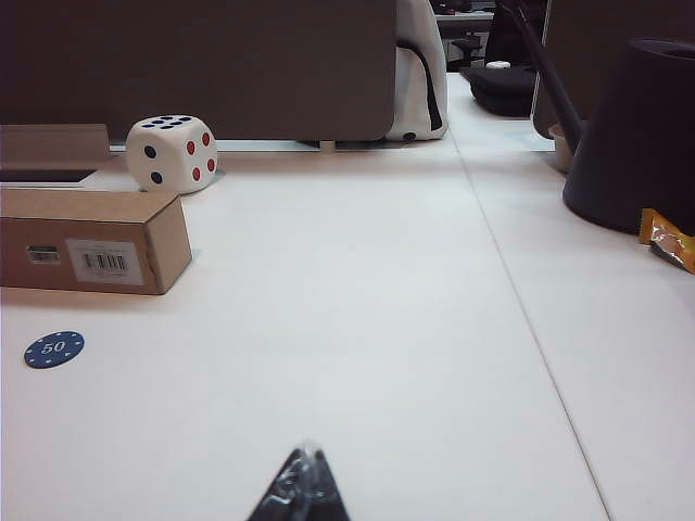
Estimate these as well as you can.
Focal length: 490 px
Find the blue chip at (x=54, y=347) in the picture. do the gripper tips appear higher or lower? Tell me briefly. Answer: The gripper tips are lower in the picture.
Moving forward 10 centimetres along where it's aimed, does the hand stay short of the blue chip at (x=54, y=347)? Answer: yes
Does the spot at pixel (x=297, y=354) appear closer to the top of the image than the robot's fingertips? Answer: Yes.
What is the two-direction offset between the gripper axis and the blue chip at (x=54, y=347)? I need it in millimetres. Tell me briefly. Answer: Go 211 millimetres to the left and 160 millimetres down.
